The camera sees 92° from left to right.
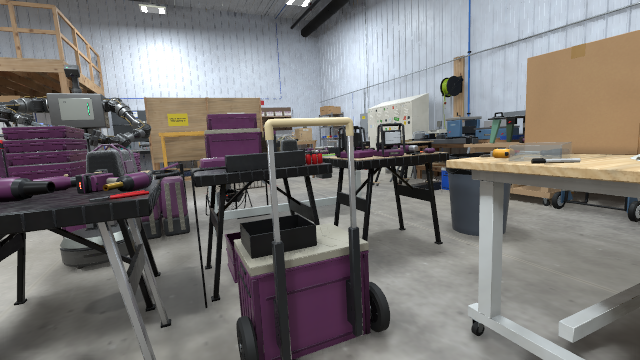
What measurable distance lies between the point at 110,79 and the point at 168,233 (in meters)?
8.301

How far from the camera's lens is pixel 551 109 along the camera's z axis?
1401 mm

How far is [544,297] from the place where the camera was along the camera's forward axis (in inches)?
68.09

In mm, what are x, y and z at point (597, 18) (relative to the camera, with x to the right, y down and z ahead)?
(3633, -2114, 4062)

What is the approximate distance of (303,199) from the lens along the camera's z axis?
194.26 inches

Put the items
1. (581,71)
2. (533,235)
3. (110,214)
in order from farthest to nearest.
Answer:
(533,235) → (581,71) → (110,214)

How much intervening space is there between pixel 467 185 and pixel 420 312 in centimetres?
149.7

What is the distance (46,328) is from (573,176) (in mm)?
2512

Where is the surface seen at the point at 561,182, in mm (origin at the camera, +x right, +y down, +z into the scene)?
(815, 8, 1047)

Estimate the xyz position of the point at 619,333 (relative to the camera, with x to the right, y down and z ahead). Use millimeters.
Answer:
(1353, 693, 1401)

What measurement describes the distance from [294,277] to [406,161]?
139.8cm

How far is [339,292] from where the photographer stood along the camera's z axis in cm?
140.6

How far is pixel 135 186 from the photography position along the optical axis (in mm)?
1230

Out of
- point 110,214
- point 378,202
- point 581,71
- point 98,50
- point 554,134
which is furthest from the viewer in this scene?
point 98,50

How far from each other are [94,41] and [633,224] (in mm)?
12040

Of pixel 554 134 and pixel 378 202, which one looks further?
pixel 378 202

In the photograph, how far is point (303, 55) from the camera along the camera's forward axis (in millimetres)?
11544

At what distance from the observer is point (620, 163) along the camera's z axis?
0.944 meters

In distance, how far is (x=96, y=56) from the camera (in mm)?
9005

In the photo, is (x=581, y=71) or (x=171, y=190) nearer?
(x=581, y=71)

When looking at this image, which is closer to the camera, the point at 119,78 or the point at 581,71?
the point at 581,71

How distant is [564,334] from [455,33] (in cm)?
627.2

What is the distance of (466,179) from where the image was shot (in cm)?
274.7
